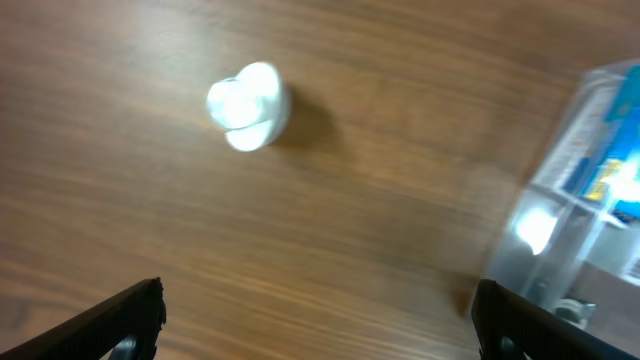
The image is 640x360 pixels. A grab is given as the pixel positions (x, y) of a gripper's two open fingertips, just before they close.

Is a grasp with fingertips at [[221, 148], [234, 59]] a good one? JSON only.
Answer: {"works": true}

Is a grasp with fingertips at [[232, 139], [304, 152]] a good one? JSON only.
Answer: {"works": false, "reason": "slips"}

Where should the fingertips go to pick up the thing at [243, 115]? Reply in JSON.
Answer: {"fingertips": [[206, 99], [282, 112]]}

